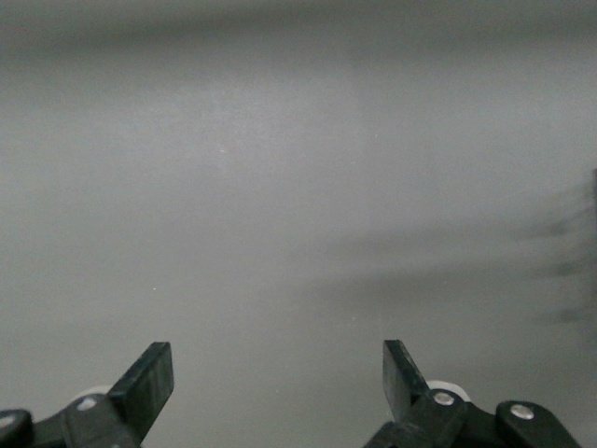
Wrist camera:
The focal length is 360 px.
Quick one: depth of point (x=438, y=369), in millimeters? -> ~596 mm
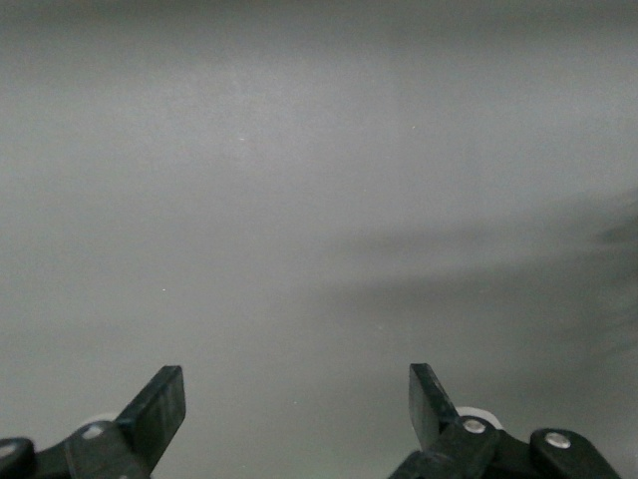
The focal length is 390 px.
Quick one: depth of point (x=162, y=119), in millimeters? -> ~520 mm
